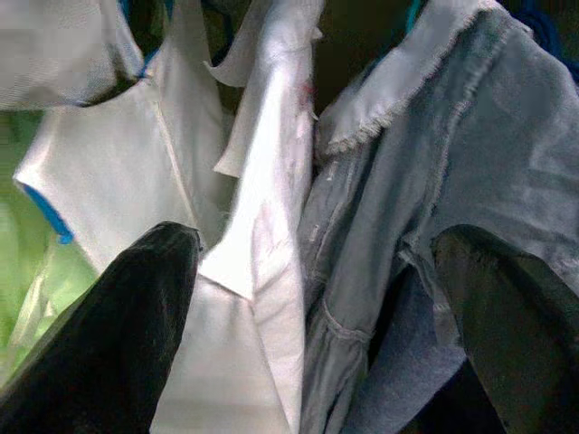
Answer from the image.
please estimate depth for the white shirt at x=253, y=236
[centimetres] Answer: Around 13.9 centimetres.
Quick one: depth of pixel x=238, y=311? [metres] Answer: Around 0.124 metres.
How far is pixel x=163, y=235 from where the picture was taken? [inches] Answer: Roughly 3.4 inches.
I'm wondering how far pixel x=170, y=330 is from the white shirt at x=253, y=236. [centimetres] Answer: Best guess: 6.0 centimetres.
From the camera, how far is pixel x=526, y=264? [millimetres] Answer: Estimated at 72 millimetres.
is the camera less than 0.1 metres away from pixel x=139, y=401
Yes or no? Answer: yes
